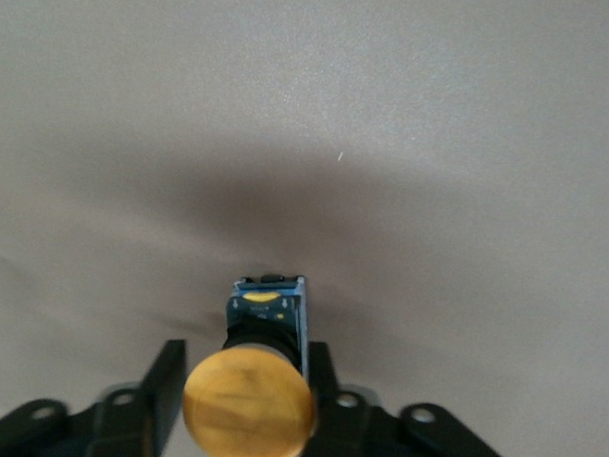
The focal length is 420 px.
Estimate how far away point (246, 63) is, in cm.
17.6
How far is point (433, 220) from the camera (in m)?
0.180
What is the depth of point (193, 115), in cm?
18.1
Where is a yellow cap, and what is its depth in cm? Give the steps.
Pixel: (246, 400)
Edges: (184, 409), (312, 409)
Span in the image = 312 - 184 = 128 px
Real span ≈ 3.6 cm
Distance from the camera = focal length × real span / span in the image = 420 × 3.6 / 128 = 11.8 cm
